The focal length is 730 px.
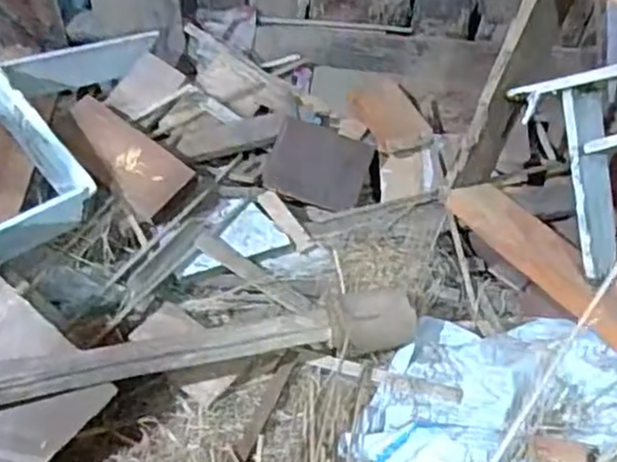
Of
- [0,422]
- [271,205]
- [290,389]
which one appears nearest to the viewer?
[0,422]

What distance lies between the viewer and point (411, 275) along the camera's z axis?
1061 millimetres

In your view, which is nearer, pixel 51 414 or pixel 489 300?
pixel 51 414

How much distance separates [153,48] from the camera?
1.291 meters

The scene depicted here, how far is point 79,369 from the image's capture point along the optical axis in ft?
2.888

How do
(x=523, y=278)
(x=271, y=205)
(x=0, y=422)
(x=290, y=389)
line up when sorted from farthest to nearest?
(x=271, y=205) > (x=523, y=278) > (x=290, y=389) > (x=0, y=422)

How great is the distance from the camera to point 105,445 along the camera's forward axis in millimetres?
912

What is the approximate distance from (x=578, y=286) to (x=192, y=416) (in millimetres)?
554

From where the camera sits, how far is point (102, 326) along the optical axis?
100.1 centimetres

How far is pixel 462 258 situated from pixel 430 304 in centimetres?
12.2

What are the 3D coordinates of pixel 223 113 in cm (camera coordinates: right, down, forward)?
(-15.0, -20.8, 129.6)

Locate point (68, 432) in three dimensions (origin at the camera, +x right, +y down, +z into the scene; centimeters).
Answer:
(-28.1, 23.6, 86.7)

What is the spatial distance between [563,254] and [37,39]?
104.5cm

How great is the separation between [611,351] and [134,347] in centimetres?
60.9

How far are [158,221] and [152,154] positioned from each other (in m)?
0.105

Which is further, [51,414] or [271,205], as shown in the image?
[271,205]

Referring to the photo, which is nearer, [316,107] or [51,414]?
[51,414]

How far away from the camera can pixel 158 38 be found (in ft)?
4.298

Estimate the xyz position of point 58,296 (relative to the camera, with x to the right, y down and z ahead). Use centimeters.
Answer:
(-34.7, 9.1, 103.1)

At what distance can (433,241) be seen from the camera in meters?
1.124

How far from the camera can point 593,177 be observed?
98.3cm

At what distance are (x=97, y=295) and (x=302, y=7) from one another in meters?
0.705

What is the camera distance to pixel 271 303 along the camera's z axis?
3.570ft
